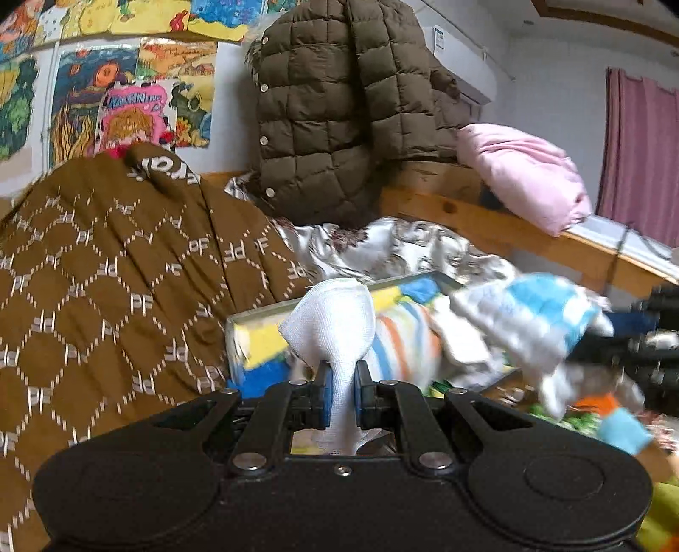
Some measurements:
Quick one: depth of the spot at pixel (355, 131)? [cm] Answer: 67.8
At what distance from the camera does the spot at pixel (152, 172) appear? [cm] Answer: 48.7
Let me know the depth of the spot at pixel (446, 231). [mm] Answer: 575
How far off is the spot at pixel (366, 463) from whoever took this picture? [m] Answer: 0.060
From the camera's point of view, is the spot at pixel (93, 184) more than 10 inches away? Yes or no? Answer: yes
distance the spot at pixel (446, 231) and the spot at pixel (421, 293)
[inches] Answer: 5.7
